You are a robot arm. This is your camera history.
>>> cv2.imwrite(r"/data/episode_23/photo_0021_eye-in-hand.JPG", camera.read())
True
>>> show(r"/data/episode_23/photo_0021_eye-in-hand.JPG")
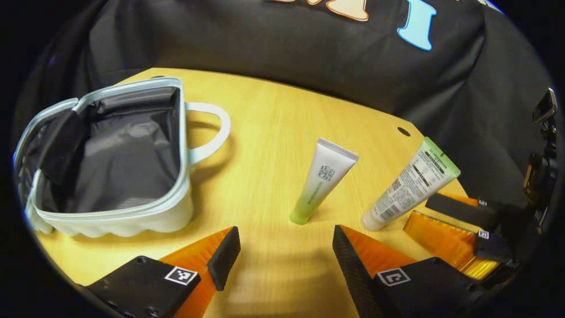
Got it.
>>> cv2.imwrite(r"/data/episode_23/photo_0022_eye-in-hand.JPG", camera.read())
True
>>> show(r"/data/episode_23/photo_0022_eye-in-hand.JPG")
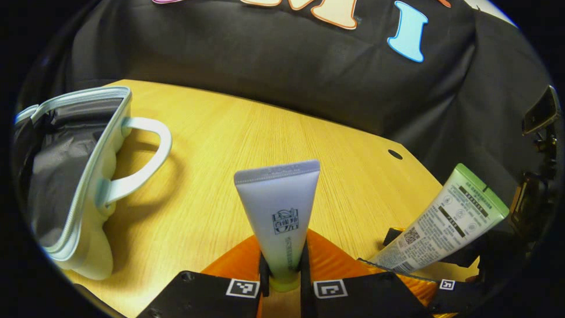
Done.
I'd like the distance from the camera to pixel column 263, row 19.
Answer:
Approximately 35.8 cm
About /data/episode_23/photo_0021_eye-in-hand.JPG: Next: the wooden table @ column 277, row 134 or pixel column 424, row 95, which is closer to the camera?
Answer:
The wooden table @ column 277, row 134
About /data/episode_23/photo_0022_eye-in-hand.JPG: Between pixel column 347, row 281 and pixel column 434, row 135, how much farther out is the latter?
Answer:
Approximately 51.1 cm
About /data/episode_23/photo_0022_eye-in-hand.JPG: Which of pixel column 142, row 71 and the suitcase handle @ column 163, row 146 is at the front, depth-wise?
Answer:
The suitcase handle @ column 163, row 146
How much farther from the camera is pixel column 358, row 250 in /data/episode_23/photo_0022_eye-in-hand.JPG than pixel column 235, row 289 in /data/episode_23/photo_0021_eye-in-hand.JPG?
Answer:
4.2 cm
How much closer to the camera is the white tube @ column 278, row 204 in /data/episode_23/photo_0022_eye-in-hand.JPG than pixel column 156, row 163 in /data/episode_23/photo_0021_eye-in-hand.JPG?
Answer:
13.9 cm
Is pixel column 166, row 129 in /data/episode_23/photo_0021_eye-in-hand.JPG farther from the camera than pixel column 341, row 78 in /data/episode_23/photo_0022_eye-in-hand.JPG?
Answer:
No
